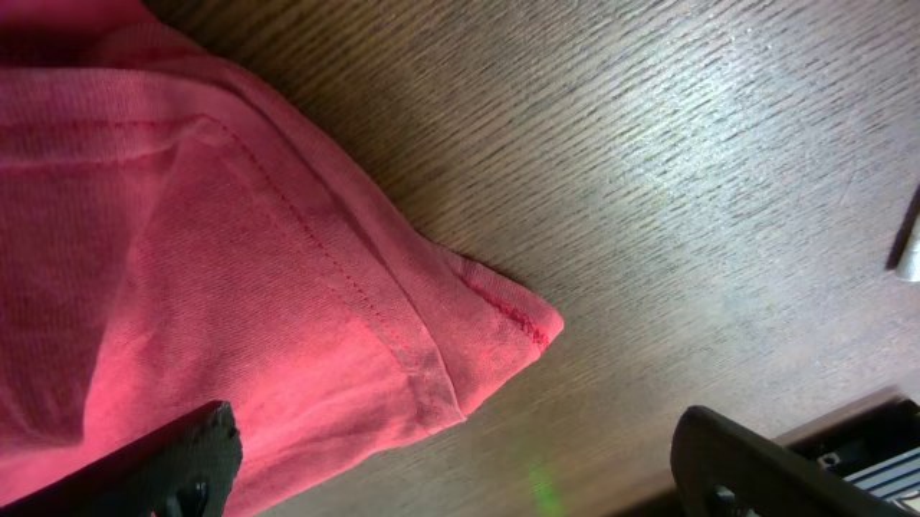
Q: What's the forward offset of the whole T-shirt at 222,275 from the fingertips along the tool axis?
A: The whole T-shirt at 222,275 is 3.6 cm ahead.
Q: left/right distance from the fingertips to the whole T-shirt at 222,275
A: From here, 6.1 cm to the left.
